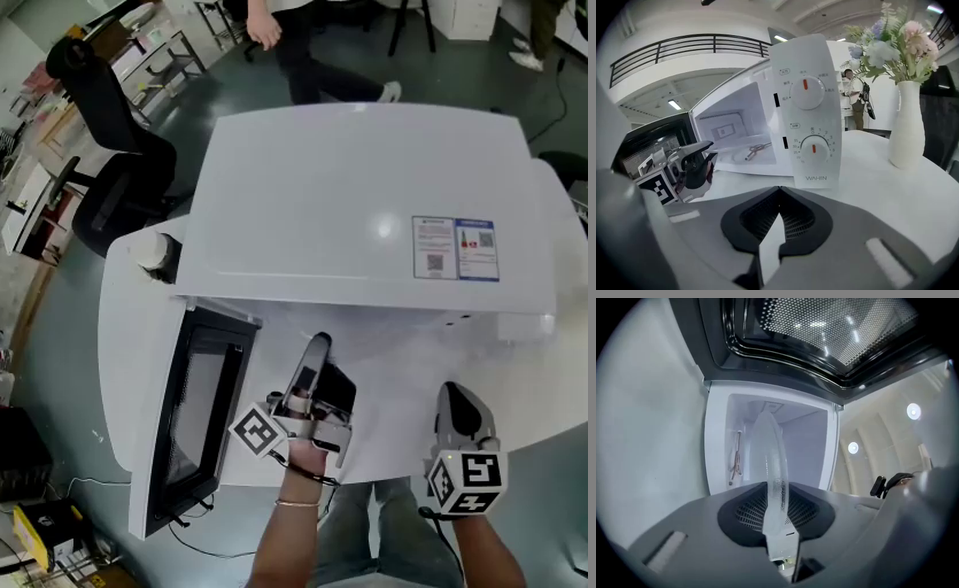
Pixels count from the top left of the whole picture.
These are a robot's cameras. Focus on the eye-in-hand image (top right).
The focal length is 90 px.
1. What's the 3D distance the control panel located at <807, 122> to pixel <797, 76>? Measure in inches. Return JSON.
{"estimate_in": 2.2}
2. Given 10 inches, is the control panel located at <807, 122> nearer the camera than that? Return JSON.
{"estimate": true}
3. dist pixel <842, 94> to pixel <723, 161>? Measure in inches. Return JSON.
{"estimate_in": 116.7}
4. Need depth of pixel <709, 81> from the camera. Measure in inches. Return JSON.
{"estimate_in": 74.7}
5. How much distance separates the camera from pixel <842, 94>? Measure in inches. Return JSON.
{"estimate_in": 78.4}
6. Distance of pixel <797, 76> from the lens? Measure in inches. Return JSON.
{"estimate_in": 3.5}
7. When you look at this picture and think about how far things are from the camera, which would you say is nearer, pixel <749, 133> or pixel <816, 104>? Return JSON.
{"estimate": "pixel <816, 104>"}
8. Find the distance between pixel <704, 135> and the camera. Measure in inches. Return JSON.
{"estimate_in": 11.2}
